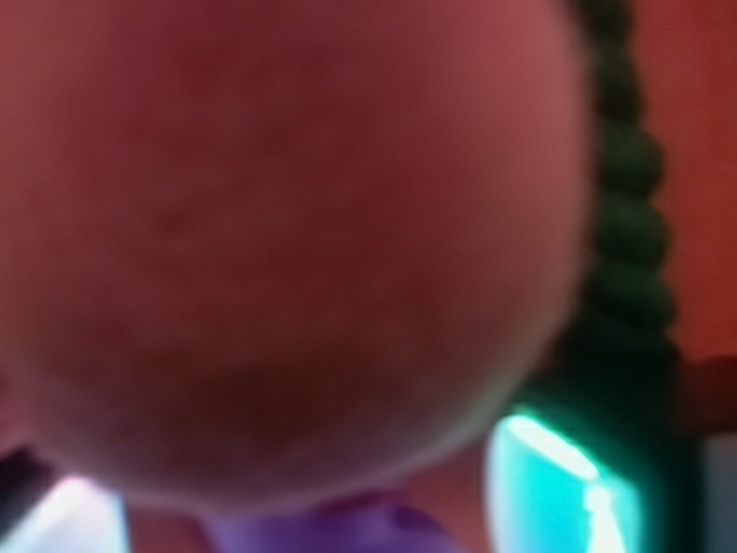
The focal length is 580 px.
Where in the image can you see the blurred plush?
[285,162]

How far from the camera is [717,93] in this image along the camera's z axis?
0.076 metres

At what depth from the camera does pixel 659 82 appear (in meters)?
0.073

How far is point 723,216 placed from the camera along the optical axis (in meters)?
0.082

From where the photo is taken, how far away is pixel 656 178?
0.076 m

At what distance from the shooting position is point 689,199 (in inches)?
3.14

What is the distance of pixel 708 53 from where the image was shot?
7.4 cm

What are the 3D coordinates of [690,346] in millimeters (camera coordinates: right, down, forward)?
(47, 10, 86)

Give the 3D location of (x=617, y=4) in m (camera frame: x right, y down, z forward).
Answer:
(0.029, -0.032, 0.067)

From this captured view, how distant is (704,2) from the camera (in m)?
0.072

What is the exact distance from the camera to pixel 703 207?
0.265 feet
